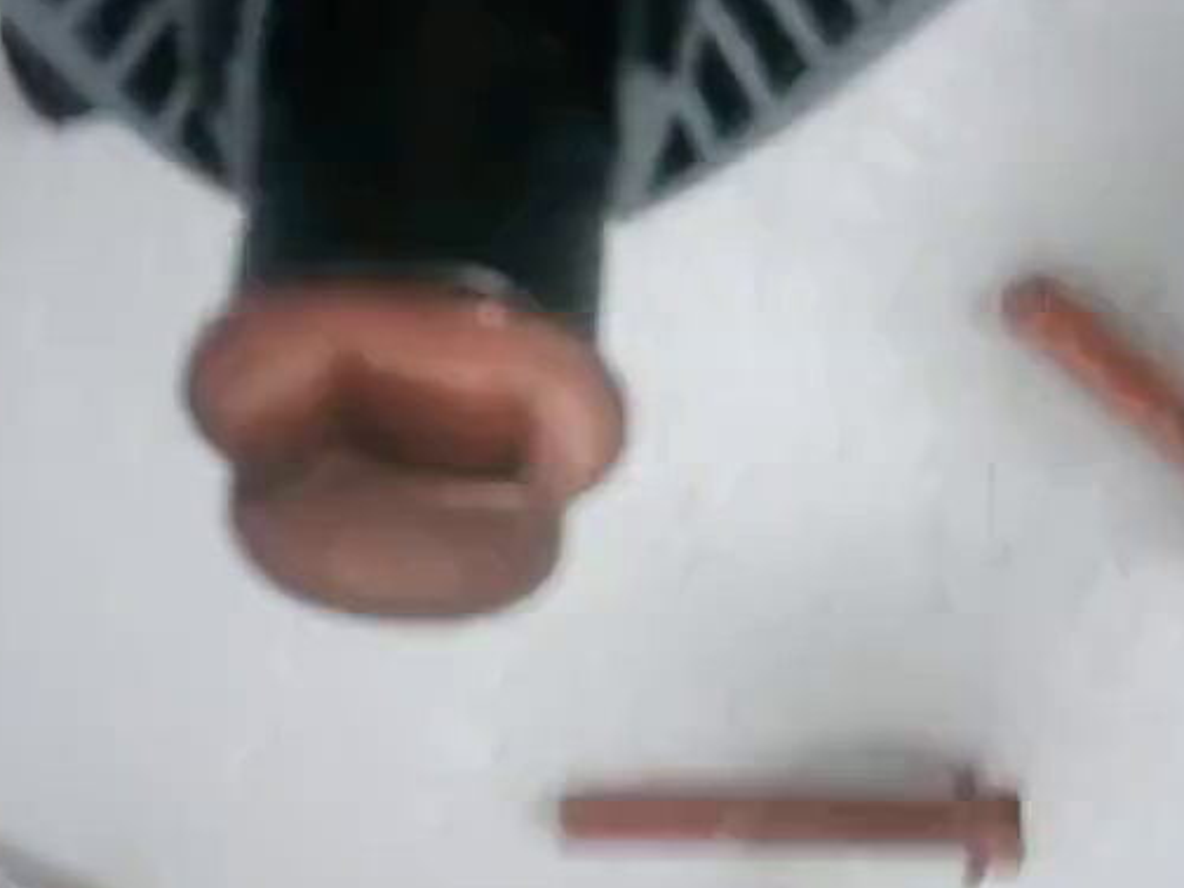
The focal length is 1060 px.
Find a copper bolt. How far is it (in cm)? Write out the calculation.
Position in the image: (978, 823)
Edges: (562, 830), (1020, 836)
Size in the image = sqrt((1020 - 562)^2 + (836 - 830)^2) = 458 px
True size ≈ 11.1 cm
Distance from the camera = focal length * true size / size in the image = 1060 * 11.1 / 458 = 25.7 cm
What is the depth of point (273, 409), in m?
0.096
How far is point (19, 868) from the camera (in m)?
0.287
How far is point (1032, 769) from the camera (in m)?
0.261
